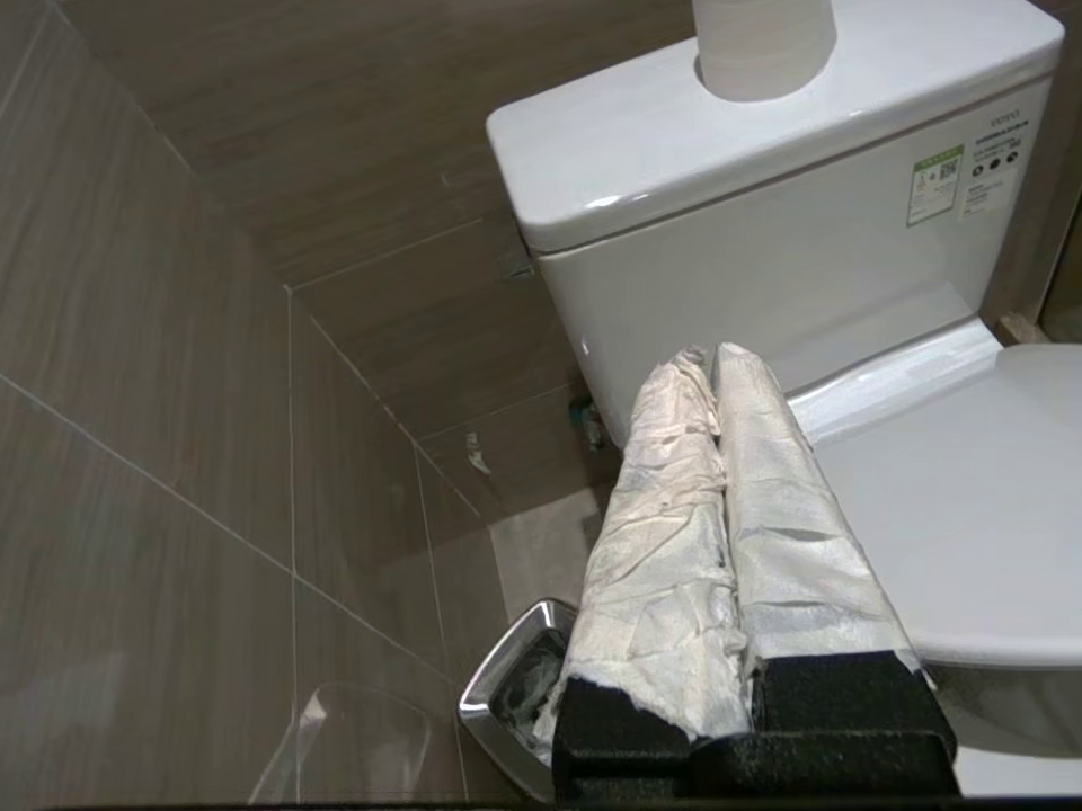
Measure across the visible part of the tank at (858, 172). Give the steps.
Actual size ≈ 40.5 cm
Endpoints: (547, 286), (1044, 105)
Size in the image = √((1044 - 547)² + (286 - 105)²) = 529 px
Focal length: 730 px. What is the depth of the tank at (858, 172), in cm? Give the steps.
Distance from the camera = focal length × actual size / size in the image = 730 × 40.5 / 529 = 55.9 cm
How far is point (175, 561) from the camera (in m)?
0.441
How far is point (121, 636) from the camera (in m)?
0.378
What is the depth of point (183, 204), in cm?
60.4
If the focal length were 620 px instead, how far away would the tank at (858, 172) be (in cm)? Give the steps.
Distance from the camera = focal length × actual size / size in the image = 620 × 40.5 / 529 = 47.5 cm
